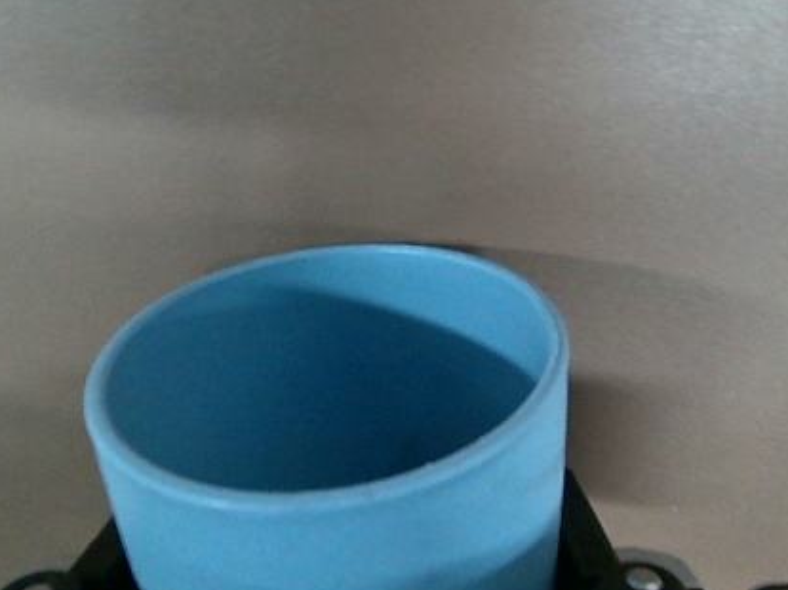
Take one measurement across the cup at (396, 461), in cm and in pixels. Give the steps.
Real span ~ 6.8 cm
Edge pixels: (99, 461), (562, 461)
Span in pixels = 562 - 99 = 463 px
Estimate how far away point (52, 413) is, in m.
0.17
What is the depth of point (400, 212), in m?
0.15
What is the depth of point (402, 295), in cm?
15.0
